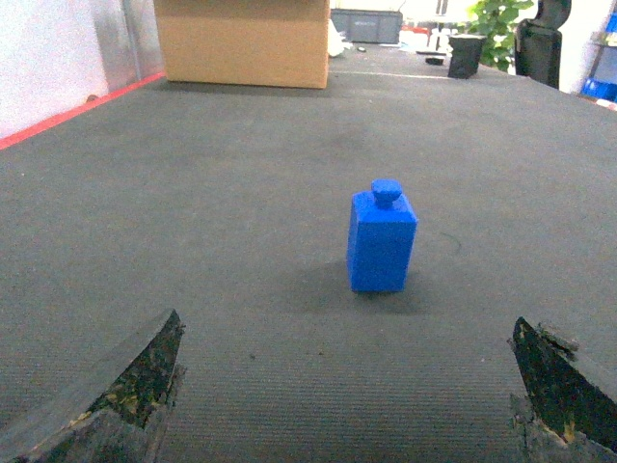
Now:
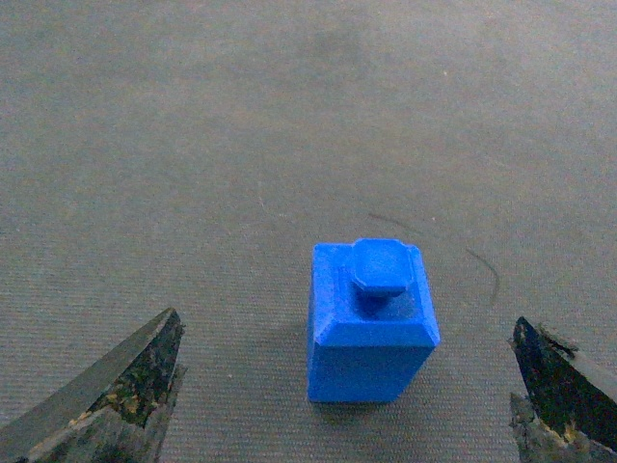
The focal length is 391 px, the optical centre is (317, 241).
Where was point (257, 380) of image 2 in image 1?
[321, 282]
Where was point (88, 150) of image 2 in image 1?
[196, 191]
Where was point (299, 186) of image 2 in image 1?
[332, 206]
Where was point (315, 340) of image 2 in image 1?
[358, 221]
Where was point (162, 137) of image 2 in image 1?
[241, 184]
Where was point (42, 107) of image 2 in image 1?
[161, 171]
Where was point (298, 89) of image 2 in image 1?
[323, 162]
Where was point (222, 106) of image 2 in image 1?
[275, 170]
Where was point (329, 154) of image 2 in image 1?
[349, 192]
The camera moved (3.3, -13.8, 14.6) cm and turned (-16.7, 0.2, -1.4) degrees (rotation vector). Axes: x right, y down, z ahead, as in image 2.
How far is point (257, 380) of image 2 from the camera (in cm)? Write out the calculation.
Match in image 1: (321, 282)
Lens distortion: small
With the camera's turn undone = (321, 282) rotated by (16.7, -0.2, 1.4) degrees = (320, 167)
Disparity in y = 167 - 380 = -213 px
Pixels from centre = 167 - 241 = -74 px
Depth = (focal length * move down - pixels from centre * move ahead) / disparity = (391 * (-13.8) - (-74) * 14.6) / (-213) = (-5395.8 - (-1080.4)) / (-213) = -4315.4 / (-213) = 20.3 cm
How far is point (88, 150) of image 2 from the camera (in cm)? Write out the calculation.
Match in image 1: (196, 191)
Lens distortion: small
With the camera's turn undone = (196, 191) rotated by (16.7, -0.2, 1.4) degrees = (187, 64)
Disparity in x = 187 - 88 = 99 px
Pixels from centre = 187 - 317 = -130 px
Depth = (focal length * move right - pixels from centre * move ahead) / disparity = (391 * 3.3 - (-130) * 14.6) / 99 = (1290.3 - (-1898)) / 99 = 3188.3 / 99 = 32.2 cm
